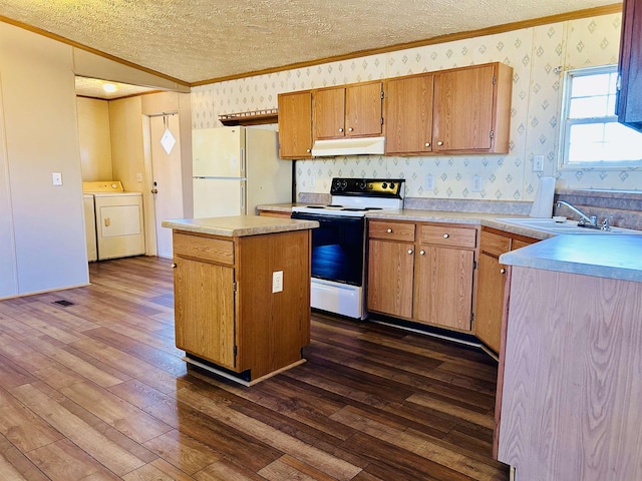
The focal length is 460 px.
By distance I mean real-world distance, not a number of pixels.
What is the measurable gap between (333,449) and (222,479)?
1.59 ft

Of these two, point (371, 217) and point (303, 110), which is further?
point (303, 110)

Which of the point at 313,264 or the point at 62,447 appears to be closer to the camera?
the point at 62,447

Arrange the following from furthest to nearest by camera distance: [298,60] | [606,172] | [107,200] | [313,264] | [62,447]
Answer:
1. [107,200]
2. [298,60]
3. [313,264]
4. [606,172]
5. [62,447]

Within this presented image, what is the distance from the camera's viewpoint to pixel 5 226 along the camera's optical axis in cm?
425

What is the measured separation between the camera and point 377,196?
411 centimetres

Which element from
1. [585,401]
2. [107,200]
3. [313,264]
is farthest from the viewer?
[107,200]

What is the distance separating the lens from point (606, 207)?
279 centimetres

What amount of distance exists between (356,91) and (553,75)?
1.51 meters

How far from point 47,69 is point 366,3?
3.18m

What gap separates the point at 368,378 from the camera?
2680mm

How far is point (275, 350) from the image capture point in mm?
2707

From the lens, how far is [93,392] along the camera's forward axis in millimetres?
2479

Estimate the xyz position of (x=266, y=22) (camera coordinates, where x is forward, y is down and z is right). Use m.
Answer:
(3.80, -1.82, -0.46)

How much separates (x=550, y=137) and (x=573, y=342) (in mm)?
2330

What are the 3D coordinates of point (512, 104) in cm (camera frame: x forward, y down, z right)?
(345, -103, 145)

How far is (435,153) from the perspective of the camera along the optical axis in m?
3.58

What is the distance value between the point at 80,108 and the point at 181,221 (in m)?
5.03

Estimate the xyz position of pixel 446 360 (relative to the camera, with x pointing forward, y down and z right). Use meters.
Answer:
(2.96, 0.78, 0.82)

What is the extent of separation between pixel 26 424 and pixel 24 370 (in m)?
0.72

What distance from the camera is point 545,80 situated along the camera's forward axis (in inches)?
130

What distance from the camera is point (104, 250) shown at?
6258 mm
